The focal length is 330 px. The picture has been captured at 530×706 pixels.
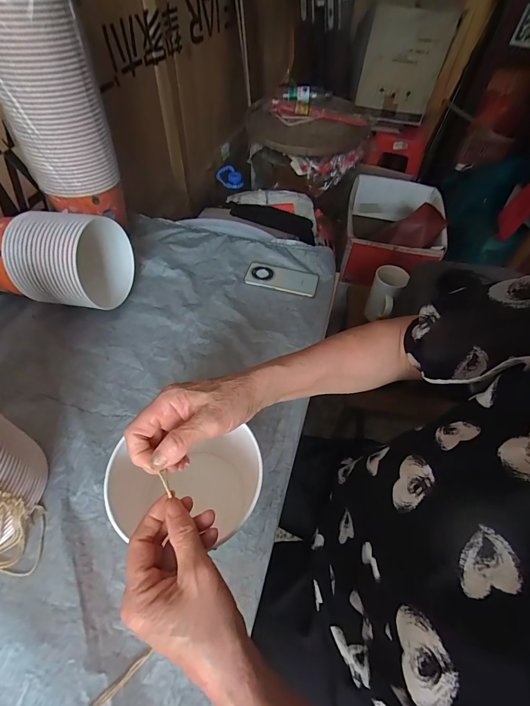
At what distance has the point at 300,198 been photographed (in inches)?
48.05

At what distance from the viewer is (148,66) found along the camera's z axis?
871mm

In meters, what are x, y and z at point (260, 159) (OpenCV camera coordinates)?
(-0.017, -0.760, 1.296)

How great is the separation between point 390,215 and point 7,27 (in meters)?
1.58

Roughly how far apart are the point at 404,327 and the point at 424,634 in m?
0.29

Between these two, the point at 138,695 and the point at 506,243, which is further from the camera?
the point at 506,243

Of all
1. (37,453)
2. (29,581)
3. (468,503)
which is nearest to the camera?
(468,503)

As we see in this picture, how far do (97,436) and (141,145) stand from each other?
35.98 inches

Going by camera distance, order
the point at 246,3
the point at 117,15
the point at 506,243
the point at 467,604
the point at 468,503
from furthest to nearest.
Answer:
1. the point at 506,243
2. the point at 246,3
3. the point at 117,15
4. the point at 468,503
5. the point at 467,604

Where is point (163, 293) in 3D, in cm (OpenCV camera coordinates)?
(-21.5, -12.5, 69.9)

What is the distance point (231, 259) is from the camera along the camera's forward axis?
771mm

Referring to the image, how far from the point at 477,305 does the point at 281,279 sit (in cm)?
48.2

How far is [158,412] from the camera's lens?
11.57 inches

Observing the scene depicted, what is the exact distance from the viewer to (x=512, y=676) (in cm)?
17.8

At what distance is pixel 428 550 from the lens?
0.25 metres

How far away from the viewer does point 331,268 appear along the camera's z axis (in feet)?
2.54

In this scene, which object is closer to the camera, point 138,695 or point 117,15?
point 138,695

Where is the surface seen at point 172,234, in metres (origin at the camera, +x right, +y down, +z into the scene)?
(-0.228, -0.291, 0.812)

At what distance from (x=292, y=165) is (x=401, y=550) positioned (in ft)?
4.49

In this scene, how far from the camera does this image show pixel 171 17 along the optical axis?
886mm

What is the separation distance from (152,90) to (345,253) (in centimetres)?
78.8

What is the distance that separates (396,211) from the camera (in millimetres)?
1653

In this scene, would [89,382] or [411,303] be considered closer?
[89,382]
